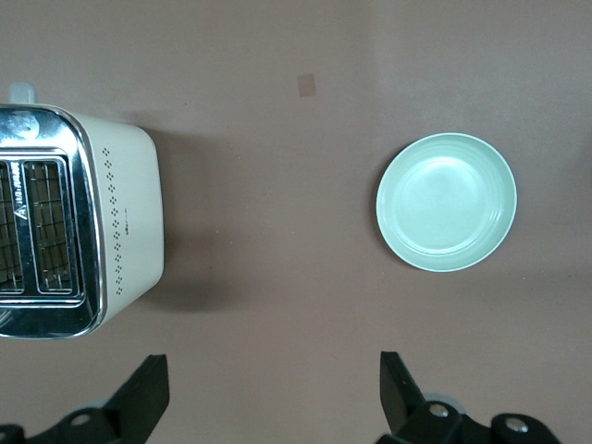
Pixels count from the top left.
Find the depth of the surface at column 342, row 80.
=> About 507 mm.
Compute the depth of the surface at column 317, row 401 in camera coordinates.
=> About 591 mm.
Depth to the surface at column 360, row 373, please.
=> About 580 mm.
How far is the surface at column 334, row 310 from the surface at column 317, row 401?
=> About 163 mm.
